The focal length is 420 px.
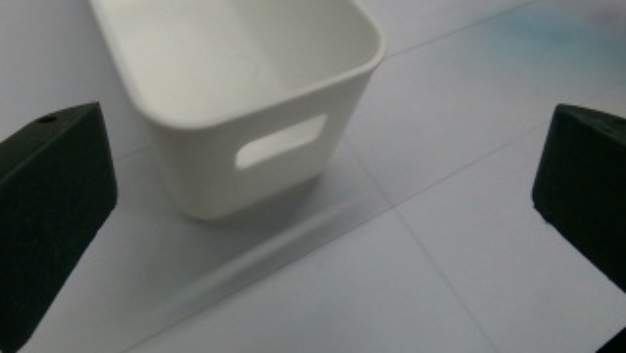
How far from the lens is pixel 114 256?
0.200 meters

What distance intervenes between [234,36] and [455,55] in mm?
155

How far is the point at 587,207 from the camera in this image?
0.078 m

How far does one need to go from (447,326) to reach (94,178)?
181mm

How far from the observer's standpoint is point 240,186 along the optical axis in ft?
0.624

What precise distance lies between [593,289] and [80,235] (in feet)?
0.815

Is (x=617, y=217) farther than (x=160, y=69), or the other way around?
(x=160, y=69)

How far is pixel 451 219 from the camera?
23.7 cm

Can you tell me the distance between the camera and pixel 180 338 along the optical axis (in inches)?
7.38

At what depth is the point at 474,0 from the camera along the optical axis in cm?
33.4

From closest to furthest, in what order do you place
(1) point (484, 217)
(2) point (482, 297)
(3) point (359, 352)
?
(3) point (359, 352)
(2) point (482, 297)
(1) point (484, 217)

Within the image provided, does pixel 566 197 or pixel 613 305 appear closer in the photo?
pixel 566 197

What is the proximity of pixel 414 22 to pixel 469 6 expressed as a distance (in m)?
0.054

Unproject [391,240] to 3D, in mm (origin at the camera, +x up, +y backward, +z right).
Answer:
(-33, -225, 40)

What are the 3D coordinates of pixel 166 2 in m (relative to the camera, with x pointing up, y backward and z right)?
(0.120, -0.283, -0.102)

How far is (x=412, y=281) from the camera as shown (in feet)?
0.711

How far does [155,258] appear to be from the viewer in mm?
202

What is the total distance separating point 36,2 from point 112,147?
0.433ft

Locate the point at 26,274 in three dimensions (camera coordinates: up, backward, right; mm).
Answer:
(-15, -62, -43)

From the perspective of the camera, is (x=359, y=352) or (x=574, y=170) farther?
(x=359, y=352)

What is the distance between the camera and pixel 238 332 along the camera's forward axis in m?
0.192

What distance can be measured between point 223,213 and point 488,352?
0.466ft

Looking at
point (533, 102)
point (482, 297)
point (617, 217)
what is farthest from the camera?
point (533, 102)
